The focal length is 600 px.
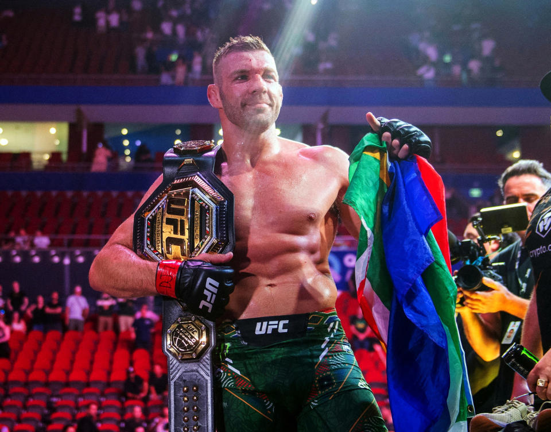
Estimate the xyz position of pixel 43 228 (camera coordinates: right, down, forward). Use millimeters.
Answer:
(-4558, 254, 11719)

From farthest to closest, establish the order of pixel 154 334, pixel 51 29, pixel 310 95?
pixel 51 29 → pixel 310 95 → pixel 154 334

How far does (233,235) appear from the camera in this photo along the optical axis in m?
2.03

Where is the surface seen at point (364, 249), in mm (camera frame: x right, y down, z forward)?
(316, 117, 2111)

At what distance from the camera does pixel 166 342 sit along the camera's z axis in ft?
6.48

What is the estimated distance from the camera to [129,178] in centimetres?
1295

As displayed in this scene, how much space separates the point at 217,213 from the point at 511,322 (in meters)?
2.10

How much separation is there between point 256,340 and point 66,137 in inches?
606

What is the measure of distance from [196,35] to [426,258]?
13.4 m

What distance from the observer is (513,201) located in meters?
3.67

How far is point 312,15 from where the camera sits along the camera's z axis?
14547mm

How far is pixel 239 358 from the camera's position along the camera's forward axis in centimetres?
201

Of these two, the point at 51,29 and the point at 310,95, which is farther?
the point at 51,29

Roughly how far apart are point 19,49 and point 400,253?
14.9 m

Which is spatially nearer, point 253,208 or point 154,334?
point 253,208

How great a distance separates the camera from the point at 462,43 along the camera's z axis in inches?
557

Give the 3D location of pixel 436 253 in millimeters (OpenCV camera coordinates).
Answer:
(569, 131, 2104)

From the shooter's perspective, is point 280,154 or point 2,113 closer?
point 280,154

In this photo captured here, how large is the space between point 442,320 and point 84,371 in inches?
273

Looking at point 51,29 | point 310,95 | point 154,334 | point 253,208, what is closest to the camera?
point 253,208

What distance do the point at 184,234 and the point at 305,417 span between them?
74cm

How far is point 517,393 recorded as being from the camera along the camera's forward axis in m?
2.88

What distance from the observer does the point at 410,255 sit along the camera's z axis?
2.04 meters
